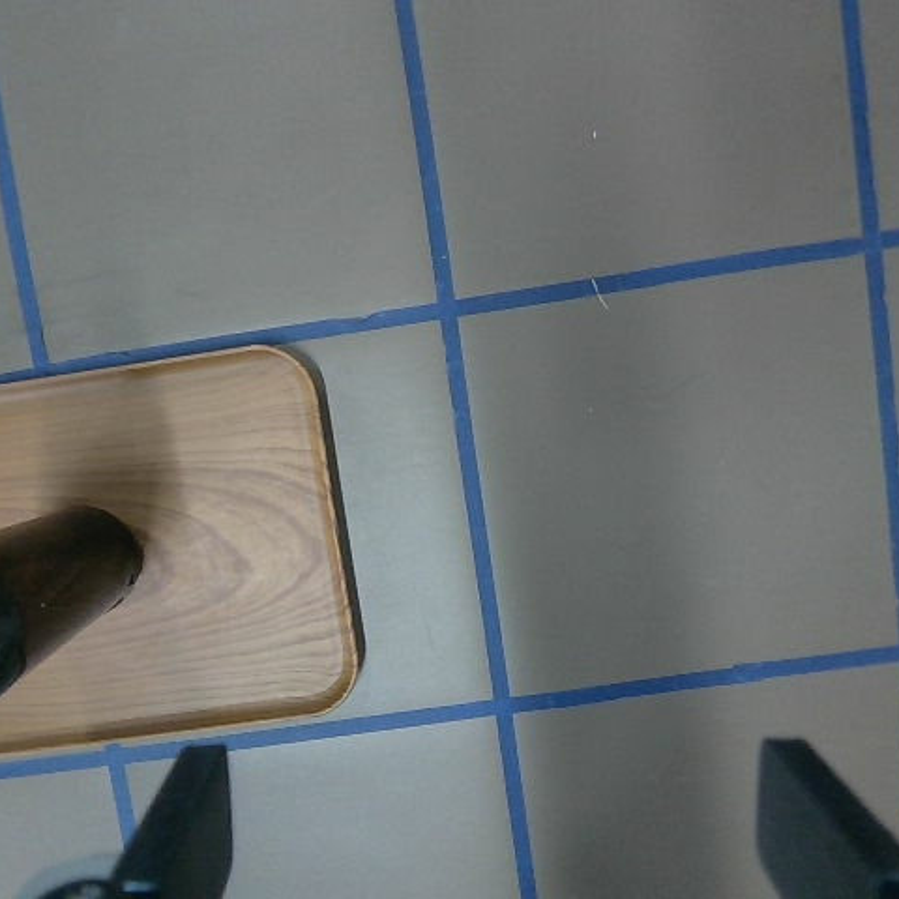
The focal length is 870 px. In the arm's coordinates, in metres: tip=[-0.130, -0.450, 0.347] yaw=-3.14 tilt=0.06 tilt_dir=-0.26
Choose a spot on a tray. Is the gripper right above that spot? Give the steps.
Tray: pixel (197, 448)
Where the gripper would land: (476, 495)
Offset right in the picture ≈ -0.165 m
Offset up in the picture ≈ 0.028 m
Picture right, in the arm's axes = (cos(yaw), sin(yaw)) = (cos(-3.14), sin(-3.14)) = (-1.000, -0.002)
Picture up, in the arm's axes = (-sin(yaw), cos(yaw)) = (0.002, -1.000)
Move = offset right · picture right + offset up · picture up = -0.165 · (-1.000, -0.002) + 0.028 · (0.002, -1.000) = (0.165, -0.028) m
Goal = tip + move = (-0.130, -0.450) + (0.165, -0.028) = (0.035, -0.478) m
Distance to move = √(0.165² + (-0.028)²) = 0.167 m
Lined up (within 0.02 m)? 0.167 ≥ 0.02, so no
